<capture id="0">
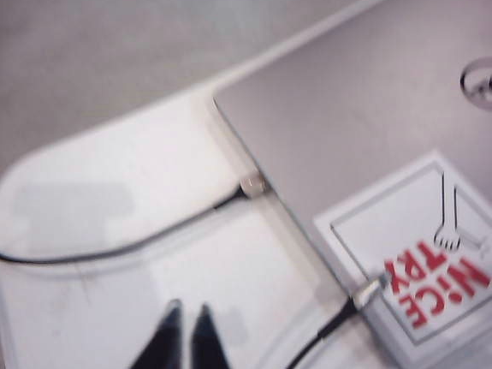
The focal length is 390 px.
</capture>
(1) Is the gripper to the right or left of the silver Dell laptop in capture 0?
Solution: Left.
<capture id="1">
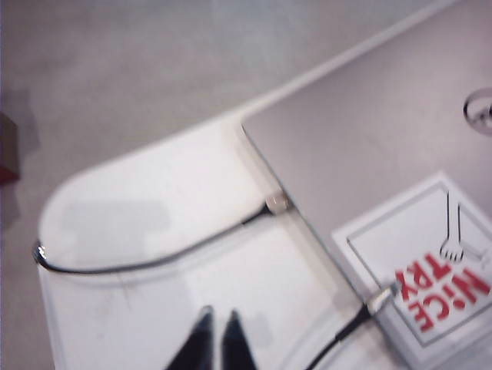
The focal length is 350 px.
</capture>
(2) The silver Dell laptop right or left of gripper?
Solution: Right.
